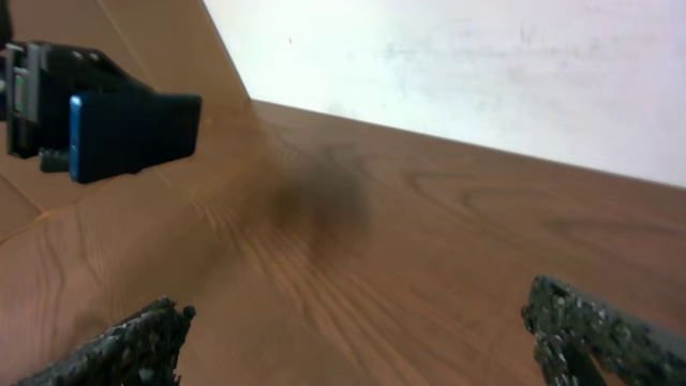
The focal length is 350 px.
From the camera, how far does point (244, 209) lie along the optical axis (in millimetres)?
586

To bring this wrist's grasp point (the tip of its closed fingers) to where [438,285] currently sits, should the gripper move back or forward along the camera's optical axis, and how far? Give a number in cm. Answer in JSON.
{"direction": "forward", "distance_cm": 26.2}

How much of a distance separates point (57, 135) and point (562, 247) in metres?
0.50

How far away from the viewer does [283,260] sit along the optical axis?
45.9 cm

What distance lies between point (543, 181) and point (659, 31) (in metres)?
0.18

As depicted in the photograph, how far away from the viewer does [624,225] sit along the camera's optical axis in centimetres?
34.5

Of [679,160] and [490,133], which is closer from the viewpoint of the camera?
[679,160]

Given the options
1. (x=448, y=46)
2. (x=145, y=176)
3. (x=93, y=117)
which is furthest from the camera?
(x=145, y=176)

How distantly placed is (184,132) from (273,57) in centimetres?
51.2

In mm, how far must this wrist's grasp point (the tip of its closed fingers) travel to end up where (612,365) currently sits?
59

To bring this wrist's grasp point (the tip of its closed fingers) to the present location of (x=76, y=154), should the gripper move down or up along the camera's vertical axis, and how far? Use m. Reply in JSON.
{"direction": "up", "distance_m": 0.064}

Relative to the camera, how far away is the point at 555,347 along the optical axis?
0.07 m

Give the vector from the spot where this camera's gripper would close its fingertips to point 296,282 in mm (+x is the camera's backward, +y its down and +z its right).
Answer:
(-326, 75, -52)

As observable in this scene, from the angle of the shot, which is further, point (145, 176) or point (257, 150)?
point (145, 176)

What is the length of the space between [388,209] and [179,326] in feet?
1.29

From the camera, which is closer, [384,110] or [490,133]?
[490,133]

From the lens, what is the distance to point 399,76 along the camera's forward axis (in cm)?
55.6

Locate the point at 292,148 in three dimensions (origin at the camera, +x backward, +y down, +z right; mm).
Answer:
(-712, -88, -98)

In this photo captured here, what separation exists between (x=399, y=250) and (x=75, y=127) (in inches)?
13.08

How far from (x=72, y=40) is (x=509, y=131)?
0.92 m

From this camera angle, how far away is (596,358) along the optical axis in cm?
6.5

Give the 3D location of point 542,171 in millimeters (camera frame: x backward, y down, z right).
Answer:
(-439, -26, 258)

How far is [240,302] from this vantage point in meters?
0.42

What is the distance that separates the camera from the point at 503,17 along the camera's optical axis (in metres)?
0.39

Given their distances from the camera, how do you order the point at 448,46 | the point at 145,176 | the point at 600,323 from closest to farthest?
the point at 600,323, the point at 448,46, the point at 145,176

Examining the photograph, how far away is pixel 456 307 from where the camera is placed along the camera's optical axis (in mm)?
333

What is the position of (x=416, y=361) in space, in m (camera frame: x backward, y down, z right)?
(-0.304, 0.150, 0.067)
